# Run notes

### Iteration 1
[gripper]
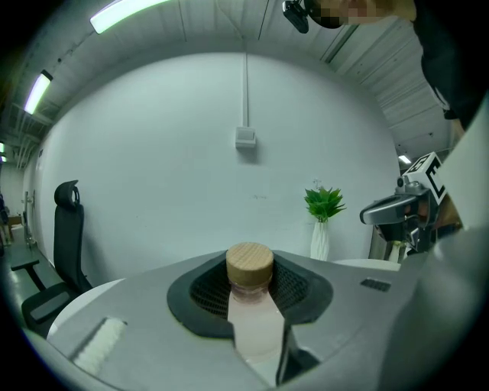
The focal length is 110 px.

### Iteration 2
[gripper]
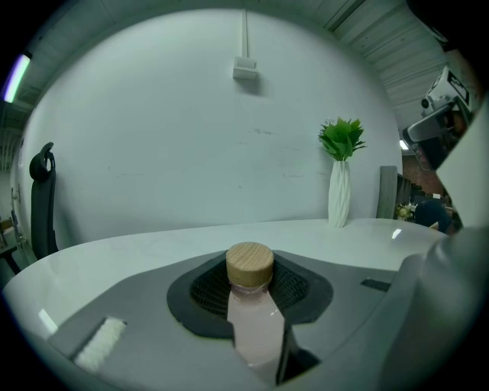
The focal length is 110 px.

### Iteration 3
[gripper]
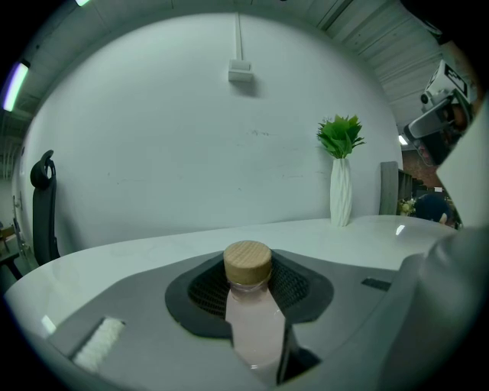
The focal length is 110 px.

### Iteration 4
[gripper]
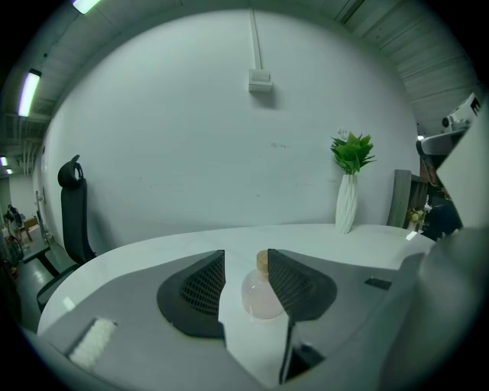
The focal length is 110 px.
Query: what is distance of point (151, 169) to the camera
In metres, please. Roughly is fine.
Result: Point (151, 169) sits about 0.39 metres away.
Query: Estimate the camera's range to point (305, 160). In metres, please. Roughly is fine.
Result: 0.42 metres, roughly.
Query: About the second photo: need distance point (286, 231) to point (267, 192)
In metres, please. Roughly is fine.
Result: Around 0.14 metres, point to point.
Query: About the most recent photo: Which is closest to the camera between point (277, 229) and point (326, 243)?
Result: The nearer one is point (326, 243).
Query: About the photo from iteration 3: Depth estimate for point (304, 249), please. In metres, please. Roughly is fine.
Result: 0.23 metres.
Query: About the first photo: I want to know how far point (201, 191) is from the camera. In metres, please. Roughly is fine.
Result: The depth is 0.47 metres.
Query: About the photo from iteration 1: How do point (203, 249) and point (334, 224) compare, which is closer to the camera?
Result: Point (203, 249) is nearer the lens.
